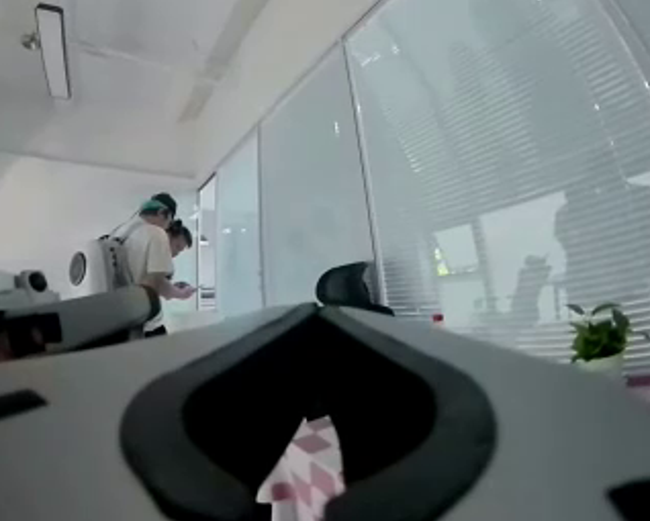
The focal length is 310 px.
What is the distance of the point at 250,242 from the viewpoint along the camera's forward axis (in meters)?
2.401

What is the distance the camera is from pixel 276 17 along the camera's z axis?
76.03 inches

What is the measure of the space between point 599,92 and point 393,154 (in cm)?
78.5

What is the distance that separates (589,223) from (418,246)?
1.948 feet

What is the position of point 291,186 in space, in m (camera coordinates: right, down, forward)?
(-0.212, -0.447, 1.868)

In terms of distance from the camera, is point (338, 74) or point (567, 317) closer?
point (567, 317)

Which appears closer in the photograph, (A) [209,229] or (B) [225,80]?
(B) [225,80]

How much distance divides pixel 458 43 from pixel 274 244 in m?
1.600

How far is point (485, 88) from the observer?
842 mm

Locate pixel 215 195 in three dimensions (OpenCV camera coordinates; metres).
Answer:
(-1.186, -0.662, 3.187)

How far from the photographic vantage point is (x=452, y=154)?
0.991 meters

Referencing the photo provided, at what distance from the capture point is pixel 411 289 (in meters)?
1.209

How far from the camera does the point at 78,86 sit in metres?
2.702

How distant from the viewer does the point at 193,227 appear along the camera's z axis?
388.0cm

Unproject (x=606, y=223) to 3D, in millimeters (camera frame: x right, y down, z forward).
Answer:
(726, -41, 648)

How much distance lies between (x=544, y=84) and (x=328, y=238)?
1.169m

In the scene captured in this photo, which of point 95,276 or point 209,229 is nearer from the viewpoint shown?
point 95,276

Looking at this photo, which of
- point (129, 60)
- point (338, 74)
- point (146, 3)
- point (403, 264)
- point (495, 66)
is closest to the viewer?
point (495, 66)

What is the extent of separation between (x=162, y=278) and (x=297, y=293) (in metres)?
0.763

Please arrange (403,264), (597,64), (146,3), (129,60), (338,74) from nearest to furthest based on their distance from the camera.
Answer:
(597,64) < (403,264) < (338,74) < (146,3) < (129,60)

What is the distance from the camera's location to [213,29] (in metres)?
2.209

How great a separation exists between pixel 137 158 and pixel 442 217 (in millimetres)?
3911

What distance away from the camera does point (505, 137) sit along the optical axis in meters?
0.827
